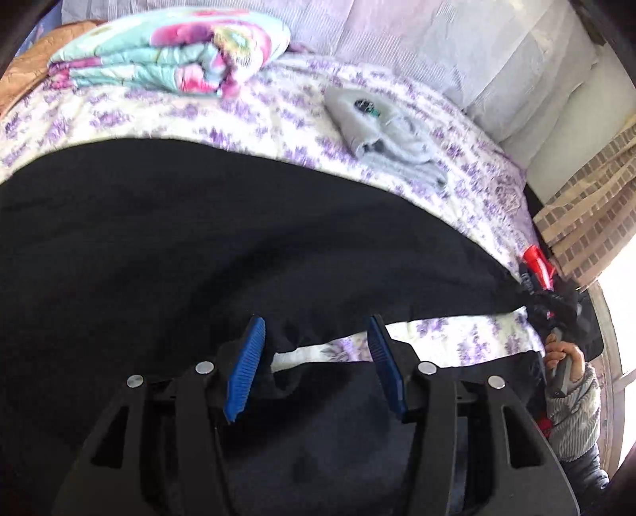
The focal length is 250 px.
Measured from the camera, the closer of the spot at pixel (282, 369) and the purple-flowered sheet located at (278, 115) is the spot at pixel (282, 369).
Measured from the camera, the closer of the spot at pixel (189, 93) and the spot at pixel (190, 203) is the spot at pixel (190, 203).
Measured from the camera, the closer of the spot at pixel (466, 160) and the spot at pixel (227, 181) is the spot at pixel (227, 181).
